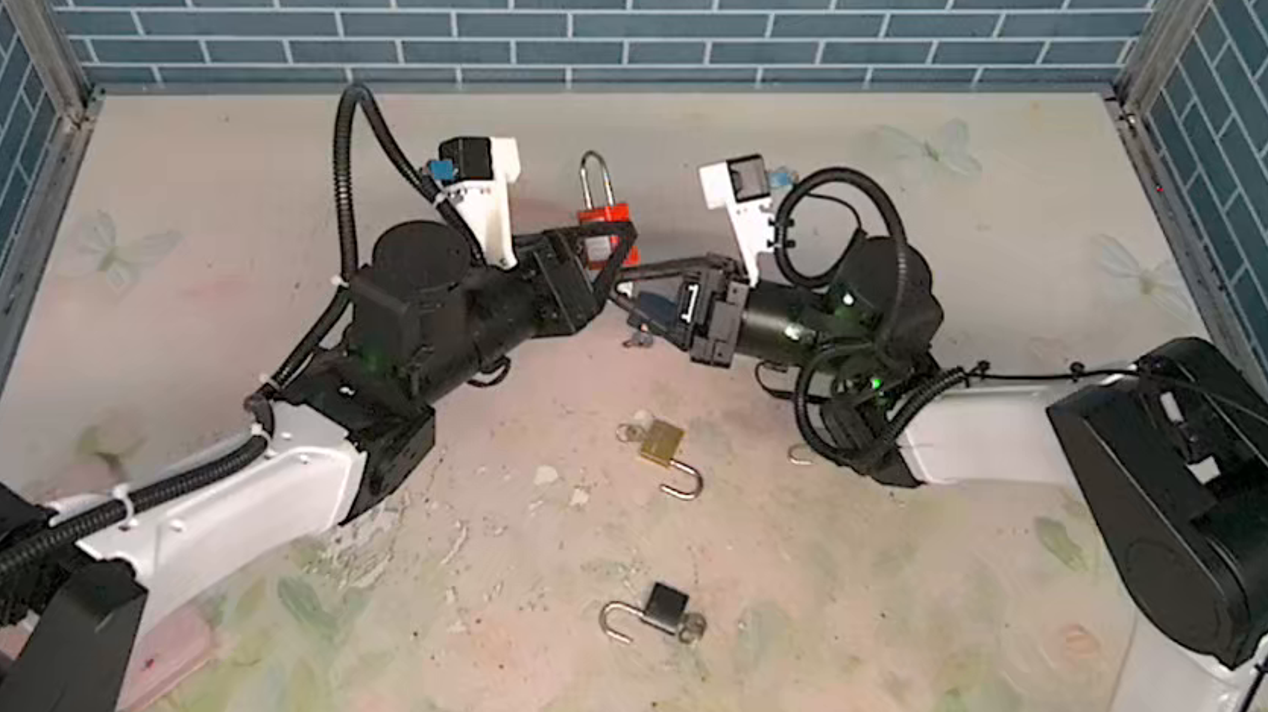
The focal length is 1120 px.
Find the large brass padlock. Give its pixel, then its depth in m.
(661, 437), 0.968 m
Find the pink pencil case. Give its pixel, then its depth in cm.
(184, 639), 82.9 cm
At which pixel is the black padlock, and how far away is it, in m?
(670, 609), 0.864 m
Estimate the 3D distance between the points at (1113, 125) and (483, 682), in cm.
88.5
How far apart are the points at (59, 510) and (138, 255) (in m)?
0.640
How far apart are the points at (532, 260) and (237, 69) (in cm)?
66.1
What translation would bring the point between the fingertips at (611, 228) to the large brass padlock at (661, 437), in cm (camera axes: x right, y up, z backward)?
5.0, -18.6, -14.8
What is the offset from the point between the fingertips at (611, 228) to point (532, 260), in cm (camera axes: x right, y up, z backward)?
-5.5, -1.8, 9.4
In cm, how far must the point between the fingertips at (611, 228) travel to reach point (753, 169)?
11.2
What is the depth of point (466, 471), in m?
0.946
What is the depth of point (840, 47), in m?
1.241
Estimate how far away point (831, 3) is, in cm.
119.1
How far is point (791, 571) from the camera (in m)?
0.901
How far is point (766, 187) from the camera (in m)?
0.792
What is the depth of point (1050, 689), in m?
0.841
